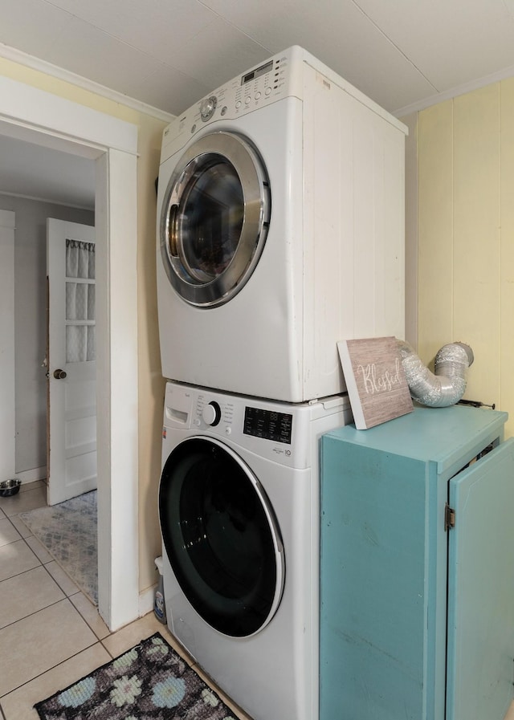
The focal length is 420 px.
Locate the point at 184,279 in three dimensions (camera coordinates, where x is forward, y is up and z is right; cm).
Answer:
(142, 27, -25)

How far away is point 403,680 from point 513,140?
1.74 metres

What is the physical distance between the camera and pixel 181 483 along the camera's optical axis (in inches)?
59.5

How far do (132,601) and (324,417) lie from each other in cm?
127

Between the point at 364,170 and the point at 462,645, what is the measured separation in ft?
4.52

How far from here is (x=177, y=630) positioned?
163 centimetres

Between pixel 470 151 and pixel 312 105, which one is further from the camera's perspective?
pixel 470 151

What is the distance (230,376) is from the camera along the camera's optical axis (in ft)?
4.30

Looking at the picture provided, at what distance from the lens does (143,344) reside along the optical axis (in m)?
1.80

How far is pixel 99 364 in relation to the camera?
5.79ft

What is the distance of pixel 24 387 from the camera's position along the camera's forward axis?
329 centimetres

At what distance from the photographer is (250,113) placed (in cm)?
119

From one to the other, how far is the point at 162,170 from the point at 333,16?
2.40 ft

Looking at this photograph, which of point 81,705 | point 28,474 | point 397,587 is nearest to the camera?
point 397,587

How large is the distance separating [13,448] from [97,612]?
1.86 meters

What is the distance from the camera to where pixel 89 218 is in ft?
11.5

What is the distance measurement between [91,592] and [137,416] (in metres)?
0.93

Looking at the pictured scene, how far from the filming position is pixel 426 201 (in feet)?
5.70

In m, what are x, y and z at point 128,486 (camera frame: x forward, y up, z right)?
(1.76, -0.53, -0.54)

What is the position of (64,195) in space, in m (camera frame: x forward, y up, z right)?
(3.14, 1.24, -1.45)

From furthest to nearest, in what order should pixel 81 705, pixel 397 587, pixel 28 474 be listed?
pixel 28 474 > pixel 81 705 > pixel 397 587

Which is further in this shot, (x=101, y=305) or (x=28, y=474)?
(x=28, y=474)

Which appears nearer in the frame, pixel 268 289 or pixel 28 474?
pixel 268 289
